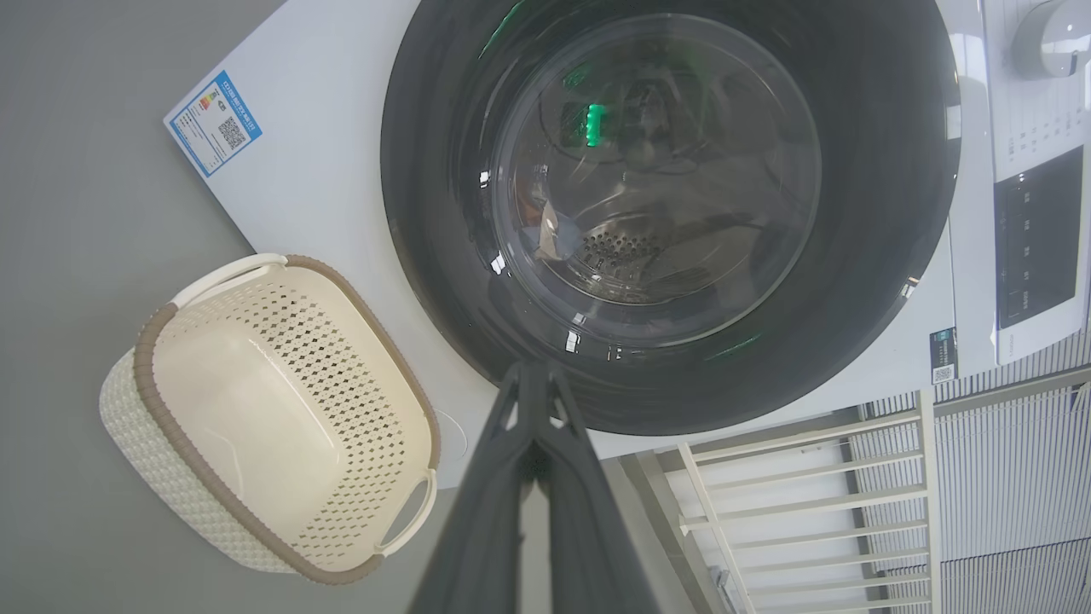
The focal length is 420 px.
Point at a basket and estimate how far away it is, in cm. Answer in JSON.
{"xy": [270, 420], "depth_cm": 48.8}
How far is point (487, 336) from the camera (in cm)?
45.2
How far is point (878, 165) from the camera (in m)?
0.323
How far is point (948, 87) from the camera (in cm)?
28.0
